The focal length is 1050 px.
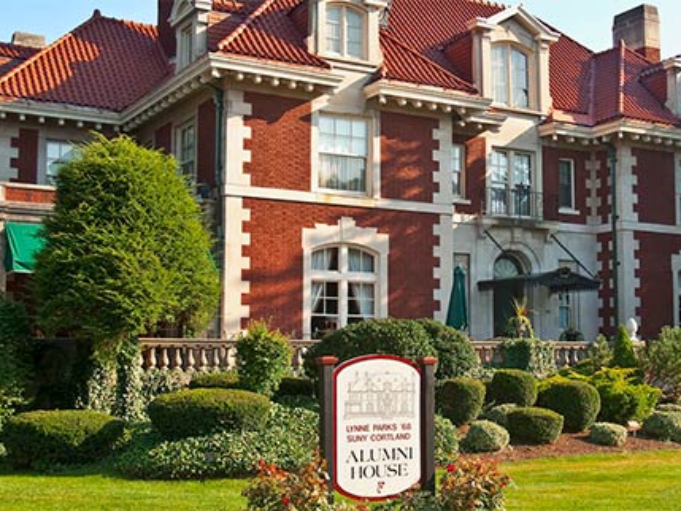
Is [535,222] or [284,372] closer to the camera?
[284,372]

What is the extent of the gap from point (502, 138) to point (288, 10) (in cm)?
687

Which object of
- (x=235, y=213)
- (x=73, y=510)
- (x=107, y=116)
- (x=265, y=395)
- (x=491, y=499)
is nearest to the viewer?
(x=491, y=499)

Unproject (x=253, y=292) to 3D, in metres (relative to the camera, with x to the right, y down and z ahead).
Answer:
(-1.82, 0.78, 22.12)

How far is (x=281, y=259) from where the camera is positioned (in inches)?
889

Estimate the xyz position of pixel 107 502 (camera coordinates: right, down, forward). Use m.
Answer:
(-2.50, 2.65, 11.44)

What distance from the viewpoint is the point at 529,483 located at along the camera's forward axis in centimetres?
1315

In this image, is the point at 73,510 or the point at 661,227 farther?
the point at 661,227

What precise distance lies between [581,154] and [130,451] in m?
18.6

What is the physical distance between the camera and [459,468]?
29.3ft

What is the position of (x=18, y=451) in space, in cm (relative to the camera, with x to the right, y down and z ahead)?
(-438, 267, 1458)

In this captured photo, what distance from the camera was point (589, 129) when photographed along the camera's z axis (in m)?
28.7

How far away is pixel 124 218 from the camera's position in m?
17.2

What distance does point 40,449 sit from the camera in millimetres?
14505

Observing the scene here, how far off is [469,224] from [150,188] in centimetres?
1131

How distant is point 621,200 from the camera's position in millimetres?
28708

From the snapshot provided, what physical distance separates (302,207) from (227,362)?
16.4ft

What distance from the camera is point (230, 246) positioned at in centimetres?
2192

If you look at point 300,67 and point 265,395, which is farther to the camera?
point 300,67

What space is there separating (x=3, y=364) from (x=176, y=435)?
3631 millimetres

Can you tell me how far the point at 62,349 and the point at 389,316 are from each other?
8.37 m

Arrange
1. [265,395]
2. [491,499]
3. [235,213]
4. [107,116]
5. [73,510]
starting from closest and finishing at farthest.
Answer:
1. [491,499]
2. [73,510]
3. [265,395]
4. [235,213]
5. [107,116]

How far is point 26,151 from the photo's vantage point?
85.6ft
